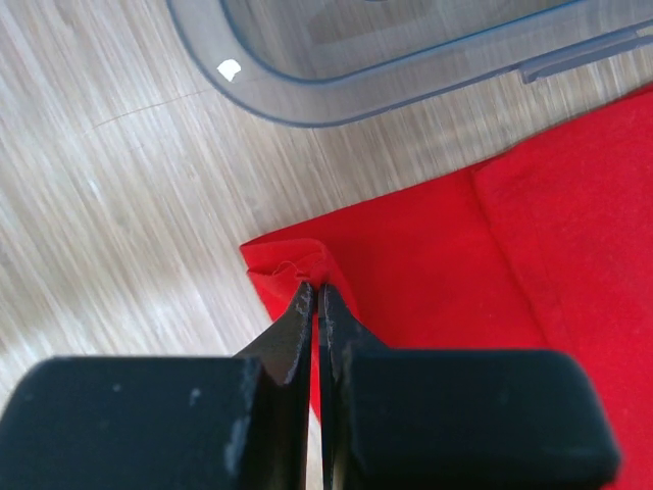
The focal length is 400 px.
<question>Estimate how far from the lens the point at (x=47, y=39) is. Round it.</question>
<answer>The depth is 8in.</answer>
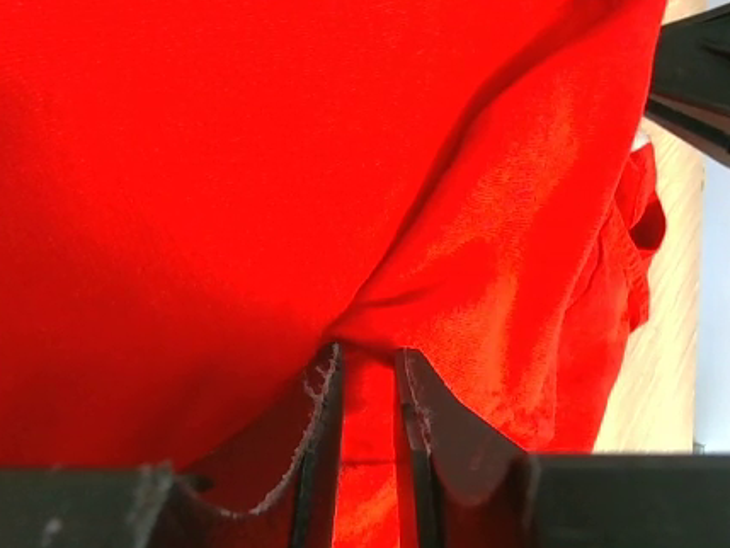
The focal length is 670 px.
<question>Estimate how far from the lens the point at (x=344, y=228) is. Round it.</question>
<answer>The depth is 6in.</answer>
